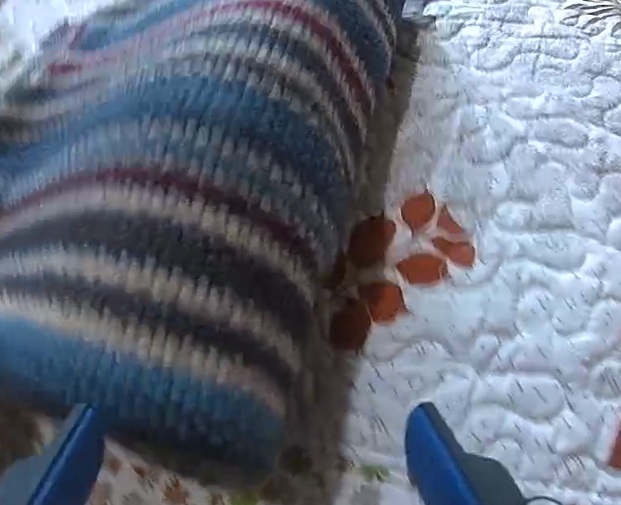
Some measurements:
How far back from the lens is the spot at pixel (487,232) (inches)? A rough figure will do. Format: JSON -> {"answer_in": 9}
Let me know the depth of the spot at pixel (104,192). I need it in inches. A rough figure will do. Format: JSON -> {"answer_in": 7}
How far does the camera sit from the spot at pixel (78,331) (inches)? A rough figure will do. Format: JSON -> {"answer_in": 6}
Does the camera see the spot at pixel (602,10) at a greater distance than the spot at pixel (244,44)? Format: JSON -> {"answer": true}
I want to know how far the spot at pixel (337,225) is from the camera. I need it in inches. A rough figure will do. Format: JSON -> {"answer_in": 8}
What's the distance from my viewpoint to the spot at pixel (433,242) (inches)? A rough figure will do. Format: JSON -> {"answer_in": 9}
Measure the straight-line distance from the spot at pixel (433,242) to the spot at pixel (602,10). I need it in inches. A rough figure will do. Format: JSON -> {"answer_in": 9}
